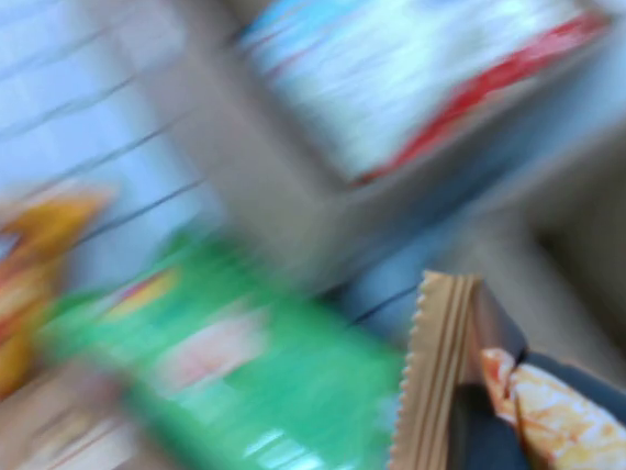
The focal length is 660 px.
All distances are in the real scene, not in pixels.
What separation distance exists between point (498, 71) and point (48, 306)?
294 millimetres

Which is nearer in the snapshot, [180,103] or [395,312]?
[180,103]

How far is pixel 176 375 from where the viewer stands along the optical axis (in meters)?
0.333

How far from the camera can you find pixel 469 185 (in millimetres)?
431

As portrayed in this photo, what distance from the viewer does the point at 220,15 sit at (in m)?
0.507

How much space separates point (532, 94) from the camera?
35.9 cm

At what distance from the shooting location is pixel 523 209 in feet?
0.990

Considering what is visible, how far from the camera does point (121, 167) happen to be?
470 mm

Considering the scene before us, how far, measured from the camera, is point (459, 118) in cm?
39.1

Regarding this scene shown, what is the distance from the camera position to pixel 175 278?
14.42 inches

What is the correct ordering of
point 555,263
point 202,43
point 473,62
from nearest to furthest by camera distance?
1. point 202,43
2. point 473,62
3. point 555,263

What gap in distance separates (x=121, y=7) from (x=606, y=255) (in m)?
0.335

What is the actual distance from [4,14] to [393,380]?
1.293 ft

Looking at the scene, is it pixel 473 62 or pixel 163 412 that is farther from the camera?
pixel 473 62

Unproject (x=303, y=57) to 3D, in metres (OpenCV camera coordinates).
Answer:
(-0.006, -0.108, 0.411)

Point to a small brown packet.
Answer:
[438,387]

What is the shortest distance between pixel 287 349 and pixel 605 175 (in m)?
0.217

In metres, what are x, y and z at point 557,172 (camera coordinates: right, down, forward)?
(0.106, -0.027, 0.289)
